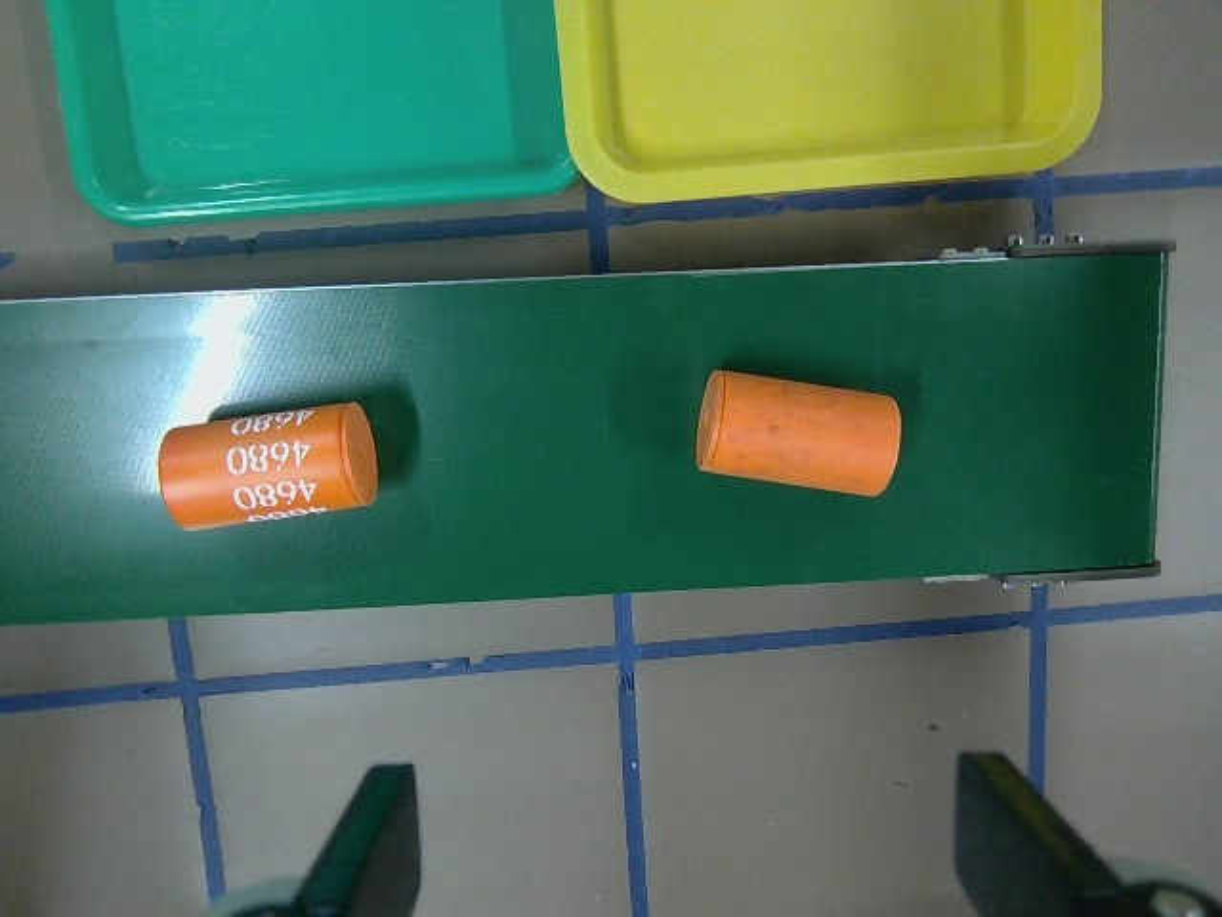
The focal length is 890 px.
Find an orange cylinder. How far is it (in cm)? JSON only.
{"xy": [308, 459], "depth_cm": 37.9}
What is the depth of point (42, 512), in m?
0.408
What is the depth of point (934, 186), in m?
0.465
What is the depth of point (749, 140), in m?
0.457
